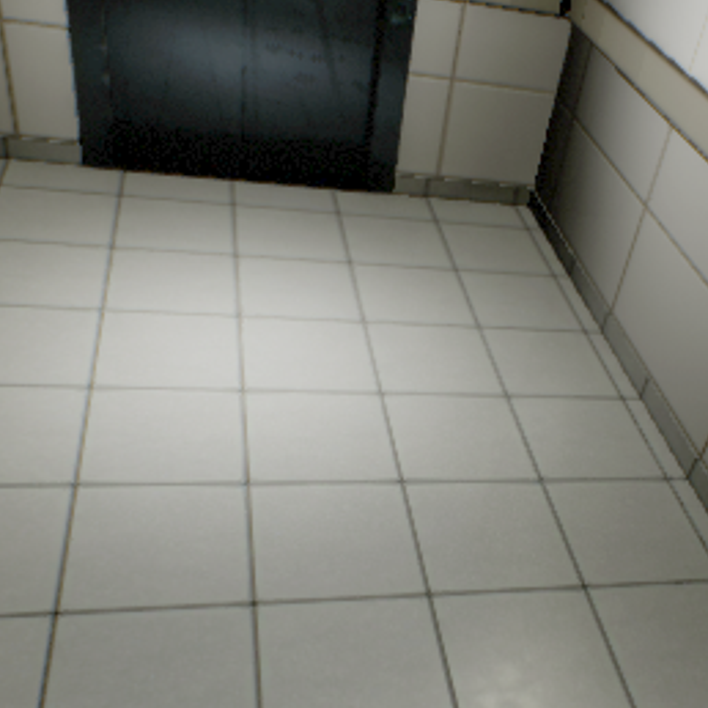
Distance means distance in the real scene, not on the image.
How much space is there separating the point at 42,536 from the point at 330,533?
0.81m

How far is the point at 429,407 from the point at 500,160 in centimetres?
202

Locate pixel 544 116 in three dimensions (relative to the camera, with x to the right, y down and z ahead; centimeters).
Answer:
(103, -122, 472)

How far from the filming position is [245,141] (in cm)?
478

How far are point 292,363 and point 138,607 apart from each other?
4.17ft

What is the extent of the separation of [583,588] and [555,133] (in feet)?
9.15

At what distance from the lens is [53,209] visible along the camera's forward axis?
424 cm

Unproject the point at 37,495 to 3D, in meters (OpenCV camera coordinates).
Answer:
(-0.91, 0.44, 2.74)

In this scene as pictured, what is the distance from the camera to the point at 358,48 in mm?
4581

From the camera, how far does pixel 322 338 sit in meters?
3.62

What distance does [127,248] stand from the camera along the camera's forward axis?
4041 millimetres

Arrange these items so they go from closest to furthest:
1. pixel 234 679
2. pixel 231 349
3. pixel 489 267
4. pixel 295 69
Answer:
pixel 234 679, pixel 231 349, pixel 489 267, pixel 295 69

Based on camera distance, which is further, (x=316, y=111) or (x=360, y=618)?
(x=316, y=111)

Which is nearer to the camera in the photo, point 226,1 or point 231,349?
point 231,349

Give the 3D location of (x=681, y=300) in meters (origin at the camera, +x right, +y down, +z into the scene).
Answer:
(1.26, -0.20, 3.25)

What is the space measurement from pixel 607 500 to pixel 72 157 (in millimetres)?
3086

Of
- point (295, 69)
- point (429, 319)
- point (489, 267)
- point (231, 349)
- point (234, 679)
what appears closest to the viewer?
point (234, 679)

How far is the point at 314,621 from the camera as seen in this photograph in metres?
2.41

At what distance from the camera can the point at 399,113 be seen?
15.2 ft

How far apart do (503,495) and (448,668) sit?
77cm

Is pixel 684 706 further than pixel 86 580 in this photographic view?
No

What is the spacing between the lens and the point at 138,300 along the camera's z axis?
12.2 feet

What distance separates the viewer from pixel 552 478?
9.92 feet
